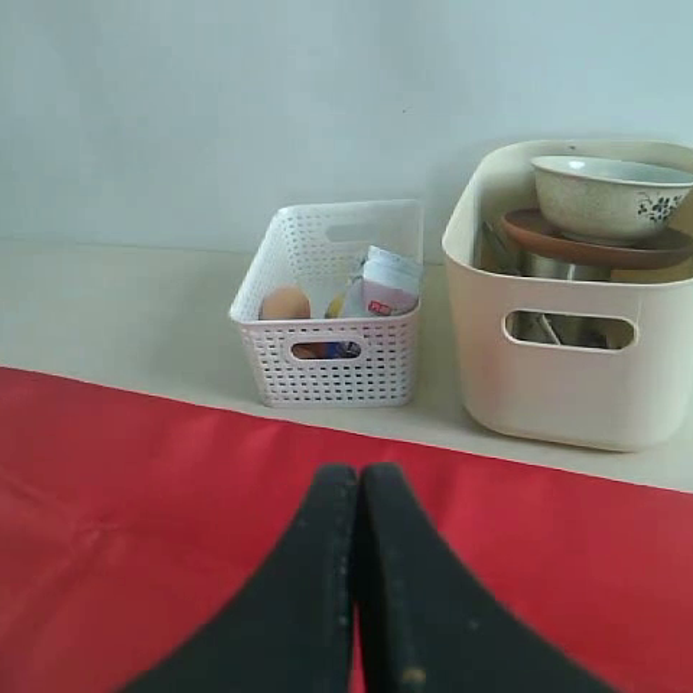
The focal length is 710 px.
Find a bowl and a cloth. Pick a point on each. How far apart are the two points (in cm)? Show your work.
Bowl: pixel (602, 201), depth: about 52.0 cm
Cloth: pixel (78, 520), depth: about 49.6 cm
Difference in the image plane: about 43.4 cm
Depth difference = 52.0 - 49.6 = 2.4 cm
Distance = sqrt(difference in the image plane^2 + depth difference^2) = sqrt(43.4^2 + 2.4^2) = 43.5 cm
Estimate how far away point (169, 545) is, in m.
0.469
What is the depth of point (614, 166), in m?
0.603
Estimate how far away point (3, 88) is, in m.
0.819
